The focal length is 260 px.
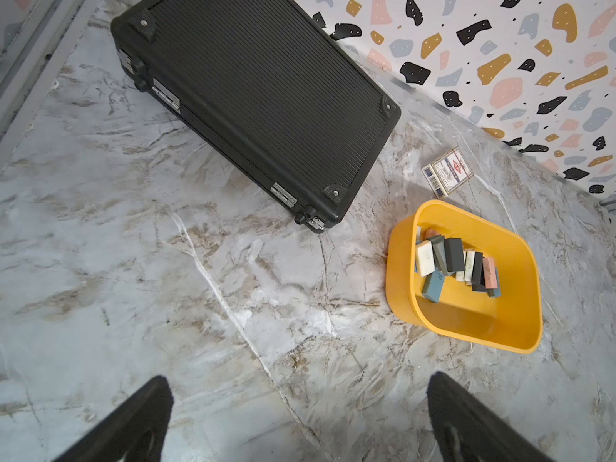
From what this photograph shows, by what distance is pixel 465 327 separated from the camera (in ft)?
1.33

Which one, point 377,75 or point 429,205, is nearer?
point 429,205

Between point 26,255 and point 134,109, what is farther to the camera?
point 134,109

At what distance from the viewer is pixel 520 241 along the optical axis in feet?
1.33

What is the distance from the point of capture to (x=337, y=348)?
1.053ft

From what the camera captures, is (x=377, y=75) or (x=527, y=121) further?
(x=527, y=121)

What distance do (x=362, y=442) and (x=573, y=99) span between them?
649 mm

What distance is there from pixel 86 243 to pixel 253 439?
0.829 feet

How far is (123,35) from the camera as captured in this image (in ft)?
0.83

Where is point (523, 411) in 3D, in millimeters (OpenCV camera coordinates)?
(346, 272, 419)

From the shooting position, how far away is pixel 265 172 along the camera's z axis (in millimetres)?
294

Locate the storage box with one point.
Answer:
(466, 334)

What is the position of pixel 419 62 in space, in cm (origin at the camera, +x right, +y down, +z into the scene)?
(20.0, -28.3, 48.4)

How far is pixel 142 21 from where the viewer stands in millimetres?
258

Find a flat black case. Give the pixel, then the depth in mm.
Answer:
(261, 100), 293 mm

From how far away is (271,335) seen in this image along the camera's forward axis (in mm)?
294

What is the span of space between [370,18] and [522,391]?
24.49 inches

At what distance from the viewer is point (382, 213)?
1.307ft

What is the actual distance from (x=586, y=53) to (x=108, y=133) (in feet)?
2.26
